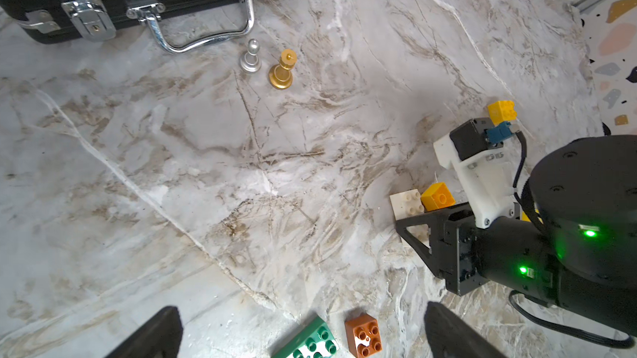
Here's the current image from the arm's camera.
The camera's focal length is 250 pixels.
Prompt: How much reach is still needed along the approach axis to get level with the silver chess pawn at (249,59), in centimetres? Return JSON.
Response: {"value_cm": 24.7}

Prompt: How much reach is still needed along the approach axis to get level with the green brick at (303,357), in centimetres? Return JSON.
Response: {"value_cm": 8.1}

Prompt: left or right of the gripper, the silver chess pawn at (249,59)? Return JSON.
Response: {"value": "left"}

